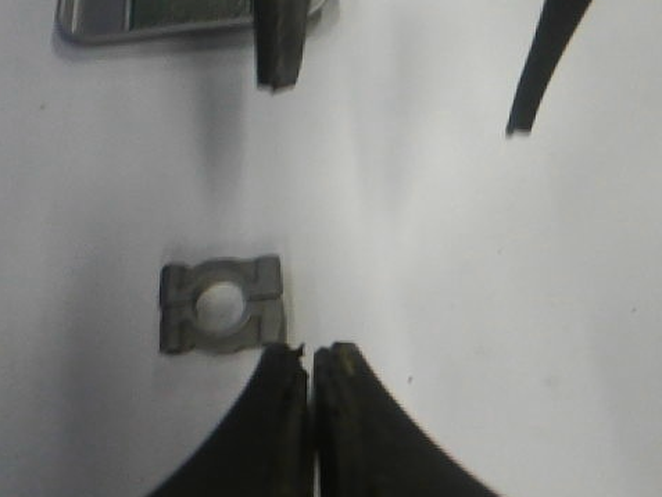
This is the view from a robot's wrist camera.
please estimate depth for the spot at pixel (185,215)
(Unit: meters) 0.32
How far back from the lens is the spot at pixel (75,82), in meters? 0.35
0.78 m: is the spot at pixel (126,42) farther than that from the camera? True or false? false
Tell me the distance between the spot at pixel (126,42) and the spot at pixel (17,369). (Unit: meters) 0.18
